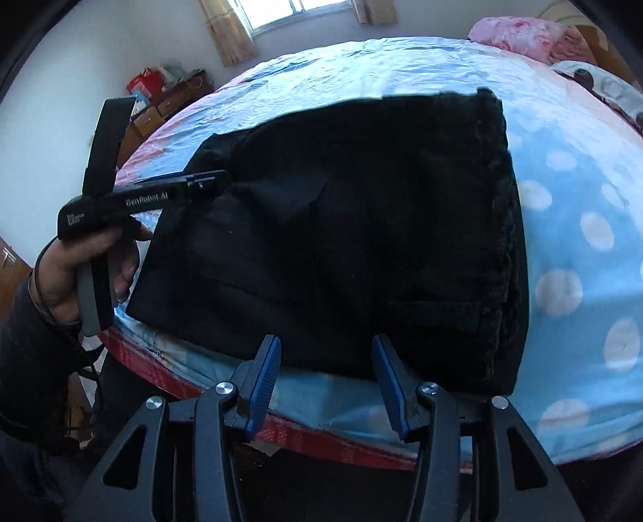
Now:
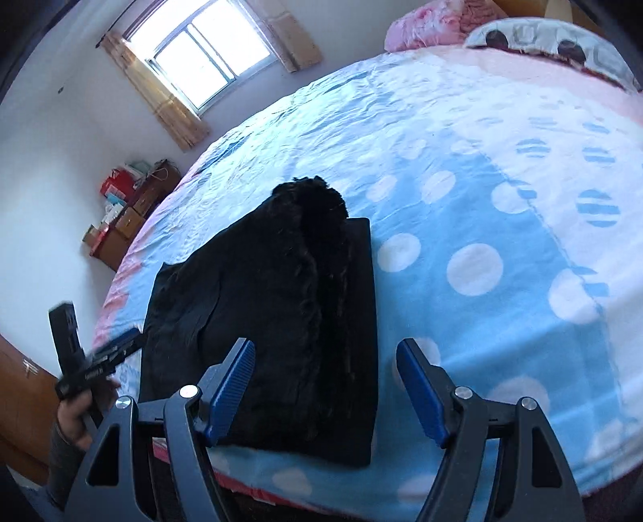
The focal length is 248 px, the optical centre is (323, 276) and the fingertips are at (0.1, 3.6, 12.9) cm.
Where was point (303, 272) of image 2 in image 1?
[501, 166]
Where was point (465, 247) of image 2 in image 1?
[590, 212]
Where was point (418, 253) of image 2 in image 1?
[550, 203]
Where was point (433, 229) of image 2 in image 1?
[562, 190]
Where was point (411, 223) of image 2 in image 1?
[542, 178]
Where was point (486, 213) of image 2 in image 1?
[600, 198]
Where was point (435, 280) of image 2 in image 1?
[570, 228]
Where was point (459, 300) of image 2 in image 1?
[591, 249]
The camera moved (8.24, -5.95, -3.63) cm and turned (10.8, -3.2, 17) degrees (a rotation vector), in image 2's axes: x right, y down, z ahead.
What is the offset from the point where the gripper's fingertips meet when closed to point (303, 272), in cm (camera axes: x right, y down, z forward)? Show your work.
Same point in image 1: (501, 166)
Lens distortion: too large to triangulate
Estimated depth ≈ 13.3 cm
Right of the camera = (x − centre x) × depth / focal length = (303 − 323) × 13.3 / 248 = -1.1 cm
Down from the camera = (y − centre y) × depth / focal length = (272 − 276) × 13.3 / 248 = -0.2 cm
From the fingertips = (right, down, depth) − fingertips = (-1.1, -0.2, 13.3) − (0.1, 3.6, 12.9) = (-1.2, -3.8, 0.4) cm
Between the fingers? no
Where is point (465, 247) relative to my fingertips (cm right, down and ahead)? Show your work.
Same point in image 1: (590, 212)
Lens distortion: too large to triangulate
Estimated depth ≈ 12.2 cm
Right of the camera ≈ 7.9 cm
Down from the camera ≈ -1.6 cm
From the fingertips = (right, down, depth) − fingertips = (7.9, -1.6, 12.2) − (0.1, 3.6, 12.9) = (7.8, -5.2, -0.7) cm
Between the fingers? no
